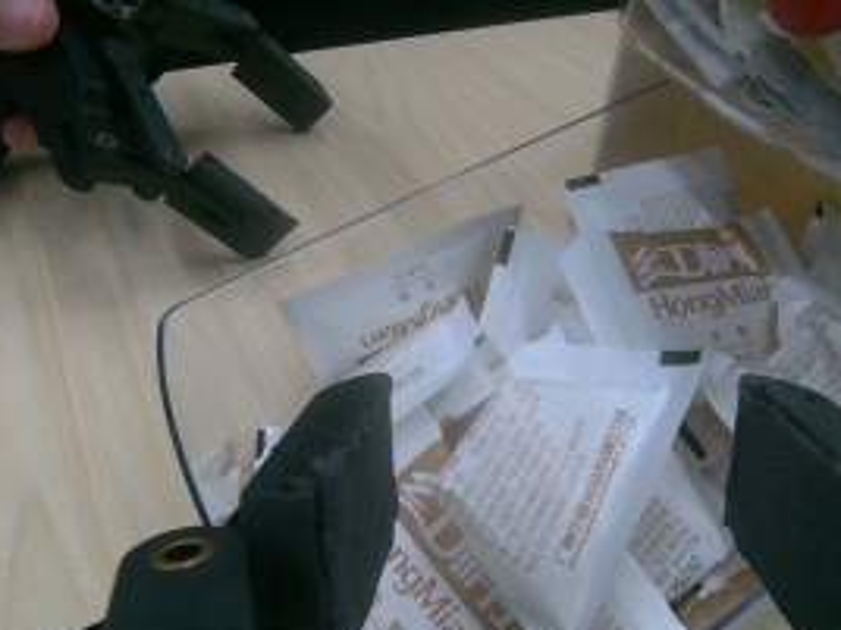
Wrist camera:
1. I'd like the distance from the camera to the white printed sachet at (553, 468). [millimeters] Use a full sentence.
The z-distance from the camera to the white printed sachet at (553, 468) is 143 millimeters.
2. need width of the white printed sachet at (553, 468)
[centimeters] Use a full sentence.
The real-world width of the white printed sachet at (553, 468) is close to 4.1 centimeters.
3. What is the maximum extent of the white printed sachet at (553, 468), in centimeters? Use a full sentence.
Along its longest axis, the white printed sachet at (553, 468) measures 6.0 centimeters.
